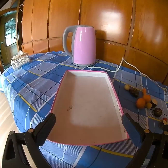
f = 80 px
Q1. what is distance of the pink-rimmed shallow tray at 68,72 to the camera
A. 16.1 cm B. 35.2 cm C. 52.0 cm D. 23.8 cm
A1. B

Q2. Which object, the pink kettle at 83,45 or the point at 33,68, has more distance to the camera?
A. the point at 33,68 B. the pink kettle at 83,45
A2. A

Q3. Say the depth of the point at 106,101.
A. 24.6 cm B. 36.2 cm
A3. A

Q4. distance from camera to the point at 99,40?
A. 50.4 cm B. 27.9 cm
A4. A

Q5. what depth is the point at 90,157 at
A. 5.8 cm B. 12.0 cm
A5. B

Q6. How far into the scene is the point at 24,103, counting from the camera?
A. 22.4 cm B. 12.1 cm
A6. A

Q7. Is the distance from the camera to the point at 29,82 greater than the distance to the point at 134,71?
A. No B. Yes
A7. A

Q8. Measure how far the point at 33,68 and the pink-rimmed shallow tray at 68,72 are from each other.
A. 16.4 cm B. 30.7 cm C. 57.2 cm
A8. B

